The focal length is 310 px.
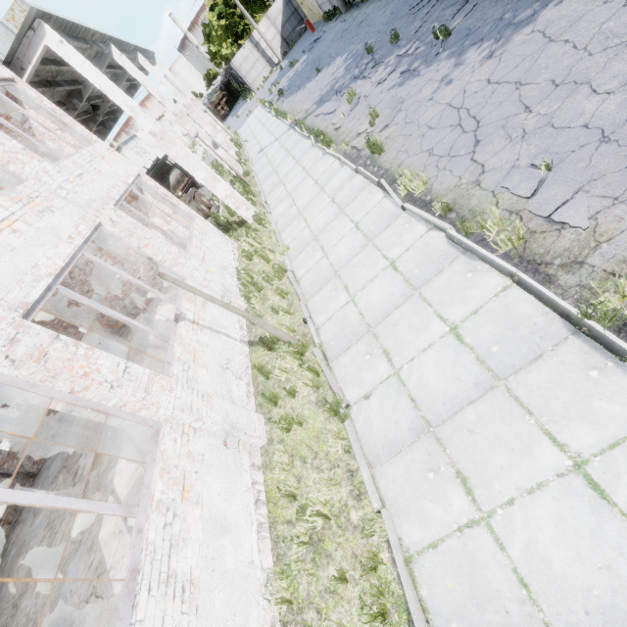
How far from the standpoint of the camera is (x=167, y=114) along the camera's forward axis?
52.4 feet

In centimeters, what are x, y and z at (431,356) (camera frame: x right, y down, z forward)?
(167, 60, 444)

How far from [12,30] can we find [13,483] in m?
13.9

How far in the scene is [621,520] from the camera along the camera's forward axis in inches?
100

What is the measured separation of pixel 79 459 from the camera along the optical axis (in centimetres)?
902

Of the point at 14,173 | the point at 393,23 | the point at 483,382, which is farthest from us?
the point at 393,23

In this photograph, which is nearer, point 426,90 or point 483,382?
point 483,382

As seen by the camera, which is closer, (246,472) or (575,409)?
(575,409)

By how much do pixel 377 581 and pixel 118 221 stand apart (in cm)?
814

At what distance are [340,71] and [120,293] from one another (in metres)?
14.8

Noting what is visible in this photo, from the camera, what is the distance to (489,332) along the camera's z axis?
404 centimetres

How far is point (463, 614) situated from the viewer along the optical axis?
2902mm

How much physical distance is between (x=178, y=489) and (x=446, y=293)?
4.72m

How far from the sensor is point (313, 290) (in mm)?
7367

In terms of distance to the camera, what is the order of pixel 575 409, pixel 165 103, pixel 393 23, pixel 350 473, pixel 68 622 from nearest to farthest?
1. pixel 575 409
2. pixel 350 473
3. pixel 68 622
4. pixel 393 23
5. pixel 165 103

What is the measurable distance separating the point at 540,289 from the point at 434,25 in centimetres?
990

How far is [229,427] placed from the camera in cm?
540

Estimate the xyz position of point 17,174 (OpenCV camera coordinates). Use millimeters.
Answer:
(-5879, -2750, 6219)

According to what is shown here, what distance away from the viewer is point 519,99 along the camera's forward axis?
582 centimetres

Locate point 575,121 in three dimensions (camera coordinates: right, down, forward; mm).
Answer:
(3967, -2900, 4746)

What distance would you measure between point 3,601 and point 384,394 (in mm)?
10749

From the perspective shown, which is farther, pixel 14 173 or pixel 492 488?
pixel 14 173

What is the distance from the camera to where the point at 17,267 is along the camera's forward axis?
4.68 meters
